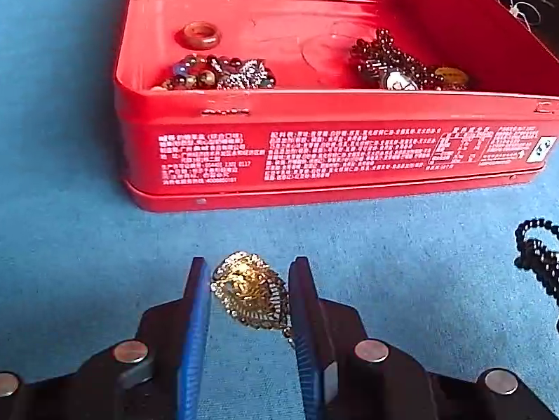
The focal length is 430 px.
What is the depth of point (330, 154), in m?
0.182
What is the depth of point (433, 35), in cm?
34.1
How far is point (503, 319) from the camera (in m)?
0.165
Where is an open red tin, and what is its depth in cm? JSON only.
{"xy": [320, 159], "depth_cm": 18.3}
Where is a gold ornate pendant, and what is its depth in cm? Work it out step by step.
Location: (250, 293)
Edge pixels: (236, 321), (279, 275)
Apparent span = sqrt((279 - 236)^2 + (321 - 275)^2) = 63 px
True span ≈ 1.9 cm
Distance = focal length * true span / apparent span = 430 * 1.9 / 63 = 13.0 cm
